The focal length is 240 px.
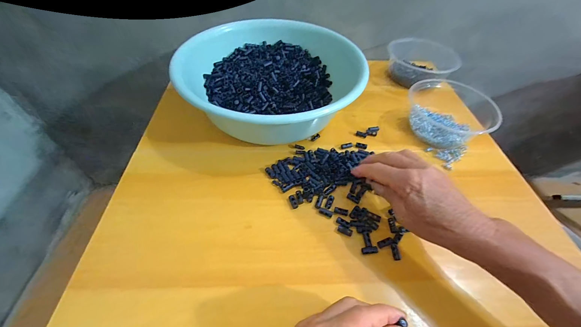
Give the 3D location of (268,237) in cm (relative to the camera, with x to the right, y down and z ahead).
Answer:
(-2.7, 9.0, 29.6)

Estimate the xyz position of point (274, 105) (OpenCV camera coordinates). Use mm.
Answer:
(-28, -102, 432)

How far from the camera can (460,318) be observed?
0.256 metres

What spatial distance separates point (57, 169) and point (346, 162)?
2.977ft

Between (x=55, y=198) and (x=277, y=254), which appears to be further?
(x=55, y=198)

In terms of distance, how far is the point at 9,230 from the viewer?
0.664 m

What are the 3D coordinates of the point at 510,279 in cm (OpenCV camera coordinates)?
(18.8, 9.9, 20.9)

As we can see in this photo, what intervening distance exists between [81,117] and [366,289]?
947 mm

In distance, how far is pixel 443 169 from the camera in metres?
0.381

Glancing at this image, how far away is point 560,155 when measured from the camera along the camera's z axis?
97.9cm

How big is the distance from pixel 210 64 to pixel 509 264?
19.41 inches

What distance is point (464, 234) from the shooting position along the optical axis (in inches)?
8.74

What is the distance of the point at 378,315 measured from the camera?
0.656ft

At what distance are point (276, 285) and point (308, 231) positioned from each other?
0.243ft

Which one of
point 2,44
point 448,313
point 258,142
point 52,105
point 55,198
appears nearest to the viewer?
point 448,313

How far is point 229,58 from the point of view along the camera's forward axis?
47.6cm

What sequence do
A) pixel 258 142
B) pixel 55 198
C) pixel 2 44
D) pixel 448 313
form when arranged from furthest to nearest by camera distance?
pixel 55 198 → pixel 2 44 → pixel 258 142 → pixel 448 313

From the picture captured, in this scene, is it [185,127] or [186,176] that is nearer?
[186,176]

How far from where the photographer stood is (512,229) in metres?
0.223

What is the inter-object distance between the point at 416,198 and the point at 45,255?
103.9cm

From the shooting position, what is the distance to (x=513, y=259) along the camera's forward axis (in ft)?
0.660

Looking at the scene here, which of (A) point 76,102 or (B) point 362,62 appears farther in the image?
(A) point 76,102

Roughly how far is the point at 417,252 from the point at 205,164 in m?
0.304
